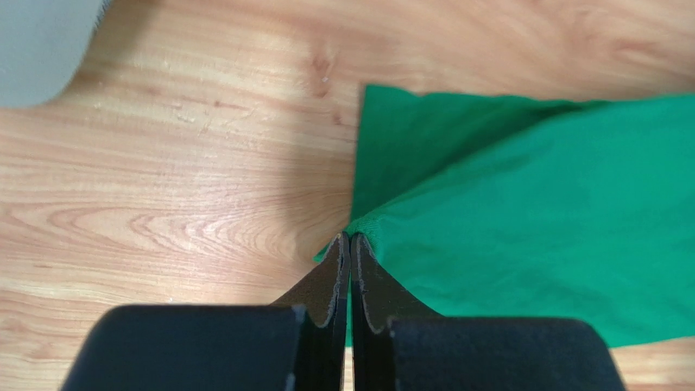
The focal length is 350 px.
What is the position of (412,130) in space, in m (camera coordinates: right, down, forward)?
(0.043, -0.049, 0.250)

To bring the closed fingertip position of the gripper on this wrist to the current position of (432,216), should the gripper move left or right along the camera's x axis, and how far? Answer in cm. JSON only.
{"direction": "right", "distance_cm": 5.8}

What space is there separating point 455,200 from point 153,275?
0.211m

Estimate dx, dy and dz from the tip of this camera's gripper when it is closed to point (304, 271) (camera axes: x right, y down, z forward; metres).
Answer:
(-0.033, 0.033, 0.101)

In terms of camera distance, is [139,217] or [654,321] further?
[654,321]

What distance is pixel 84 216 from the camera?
0.213 meters

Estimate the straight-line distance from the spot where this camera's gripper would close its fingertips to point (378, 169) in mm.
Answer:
109

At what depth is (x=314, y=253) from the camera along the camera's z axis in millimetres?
249

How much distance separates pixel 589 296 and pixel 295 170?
0.268 metres

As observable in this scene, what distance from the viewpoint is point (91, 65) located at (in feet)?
0.661

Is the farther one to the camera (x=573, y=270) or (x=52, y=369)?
(x=573, y=270)

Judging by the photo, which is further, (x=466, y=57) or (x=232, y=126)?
(x=466, y=57)

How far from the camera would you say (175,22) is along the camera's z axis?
0.682 ft

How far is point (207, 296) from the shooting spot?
0.237m

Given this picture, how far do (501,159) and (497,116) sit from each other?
0.032 metres

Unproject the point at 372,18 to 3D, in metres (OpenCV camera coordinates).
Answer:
(0.013, -0.120, 0.233)

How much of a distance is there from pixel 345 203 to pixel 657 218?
0.260 metres

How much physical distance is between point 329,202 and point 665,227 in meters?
0.282

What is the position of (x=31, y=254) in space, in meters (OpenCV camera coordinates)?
(-0.192, 0.033, 0.209)

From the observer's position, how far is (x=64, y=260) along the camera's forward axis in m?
0.214

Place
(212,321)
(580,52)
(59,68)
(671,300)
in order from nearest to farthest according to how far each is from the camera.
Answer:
(212,321) → (59,68) → (580,52) → (671,300)

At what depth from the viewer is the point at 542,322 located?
0.033 meters

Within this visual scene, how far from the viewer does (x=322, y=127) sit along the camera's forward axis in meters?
0.237

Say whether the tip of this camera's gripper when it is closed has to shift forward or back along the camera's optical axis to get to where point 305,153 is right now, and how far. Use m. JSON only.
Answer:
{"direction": "forward", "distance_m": 0.088}

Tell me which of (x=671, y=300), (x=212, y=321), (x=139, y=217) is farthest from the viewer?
(x=671, y=300)

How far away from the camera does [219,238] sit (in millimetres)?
233

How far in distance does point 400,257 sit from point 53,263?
0.223 m
